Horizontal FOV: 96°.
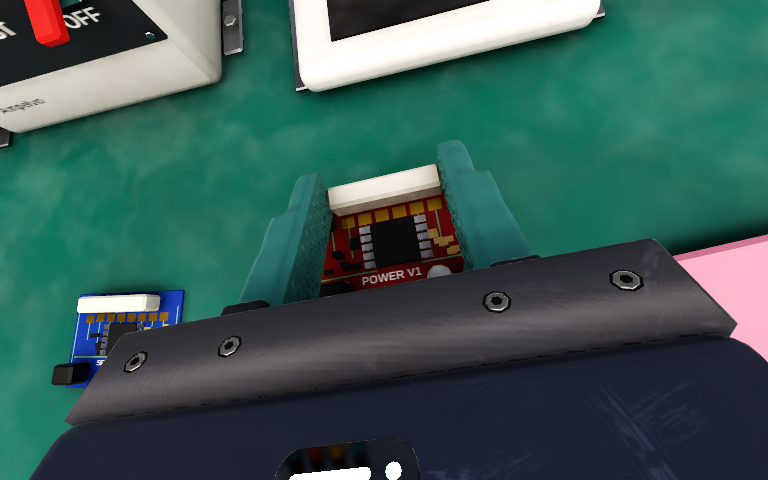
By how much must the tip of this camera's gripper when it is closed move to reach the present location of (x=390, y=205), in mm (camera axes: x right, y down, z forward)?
(4, 11, 6)

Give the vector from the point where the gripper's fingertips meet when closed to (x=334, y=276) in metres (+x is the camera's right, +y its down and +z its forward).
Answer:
(-0.021, 0.043, 0.004)

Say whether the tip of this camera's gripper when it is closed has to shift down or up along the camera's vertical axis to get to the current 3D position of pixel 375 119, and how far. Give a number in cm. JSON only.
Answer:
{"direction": "up", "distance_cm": 5.1}

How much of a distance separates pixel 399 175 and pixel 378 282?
47 millimetres

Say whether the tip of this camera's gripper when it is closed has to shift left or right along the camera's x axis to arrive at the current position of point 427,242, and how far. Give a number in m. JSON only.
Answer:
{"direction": "right", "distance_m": 0.020}

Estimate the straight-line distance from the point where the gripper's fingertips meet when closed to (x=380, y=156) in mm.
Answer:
73

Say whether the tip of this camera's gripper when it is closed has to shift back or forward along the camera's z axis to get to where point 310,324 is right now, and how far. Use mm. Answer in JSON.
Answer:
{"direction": "back", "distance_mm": 85}

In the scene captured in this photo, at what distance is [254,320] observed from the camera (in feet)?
0.230

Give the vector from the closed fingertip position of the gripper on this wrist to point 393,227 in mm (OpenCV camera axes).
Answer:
(5, 21, 1)

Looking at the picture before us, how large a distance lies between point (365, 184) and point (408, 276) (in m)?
0.043

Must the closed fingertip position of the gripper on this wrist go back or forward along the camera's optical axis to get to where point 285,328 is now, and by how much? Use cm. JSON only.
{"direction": "back", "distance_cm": 8.4}

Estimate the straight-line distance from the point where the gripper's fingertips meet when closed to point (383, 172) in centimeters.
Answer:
6.8

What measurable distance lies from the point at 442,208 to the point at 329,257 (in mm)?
55

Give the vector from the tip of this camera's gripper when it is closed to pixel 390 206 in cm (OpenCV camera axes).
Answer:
(0.4, 1.2, 0.6)

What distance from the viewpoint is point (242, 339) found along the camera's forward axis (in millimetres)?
67

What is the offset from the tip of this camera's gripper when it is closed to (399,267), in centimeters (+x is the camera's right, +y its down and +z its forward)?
(0.8, 3.9, -0.1)

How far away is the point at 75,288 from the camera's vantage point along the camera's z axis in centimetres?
24.0

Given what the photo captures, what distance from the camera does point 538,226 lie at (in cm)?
19.2

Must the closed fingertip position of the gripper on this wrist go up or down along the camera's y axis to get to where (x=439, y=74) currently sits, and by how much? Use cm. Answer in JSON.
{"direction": "up", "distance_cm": 8.0}

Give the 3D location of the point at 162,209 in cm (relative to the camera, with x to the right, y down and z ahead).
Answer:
(-15.4, -2.1, 24.1)
